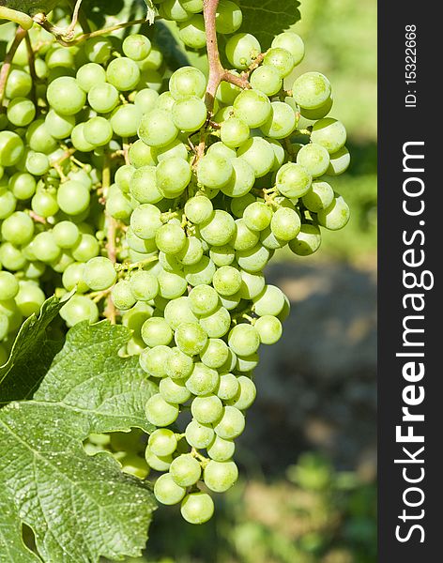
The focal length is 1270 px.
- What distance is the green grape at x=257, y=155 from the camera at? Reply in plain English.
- The depth is 44.2 cm.
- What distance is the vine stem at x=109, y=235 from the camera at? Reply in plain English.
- The depth is 49.4 cm.
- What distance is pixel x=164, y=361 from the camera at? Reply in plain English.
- The depth is 45.9 cm.
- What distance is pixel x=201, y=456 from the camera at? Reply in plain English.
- The depth is 47.2 cm.
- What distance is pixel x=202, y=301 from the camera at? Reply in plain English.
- The depth is 44.7 cm.
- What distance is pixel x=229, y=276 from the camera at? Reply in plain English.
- The depth is 44.7 cm.
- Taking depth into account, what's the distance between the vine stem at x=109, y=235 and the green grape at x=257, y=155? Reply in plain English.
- They're about 8.1 cm apart.
